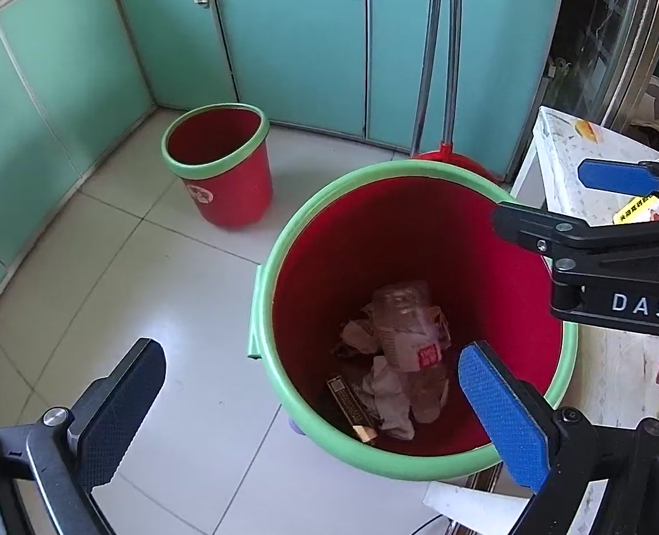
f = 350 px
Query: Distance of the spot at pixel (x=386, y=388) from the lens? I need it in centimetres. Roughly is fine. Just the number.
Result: 39
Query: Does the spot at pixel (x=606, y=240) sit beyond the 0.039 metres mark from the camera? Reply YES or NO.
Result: YES
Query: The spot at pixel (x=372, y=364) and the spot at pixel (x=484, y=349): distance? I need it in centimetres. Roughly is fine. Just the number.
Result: 32
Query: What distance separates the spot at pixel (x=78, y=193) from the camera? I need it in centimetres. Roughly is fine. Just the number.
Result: 97
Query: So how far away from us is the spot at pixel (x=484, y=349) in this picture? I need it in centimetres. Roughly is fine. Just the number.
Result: 10
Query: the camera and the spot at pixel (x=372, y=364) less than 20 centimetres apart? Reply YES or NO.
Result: NO
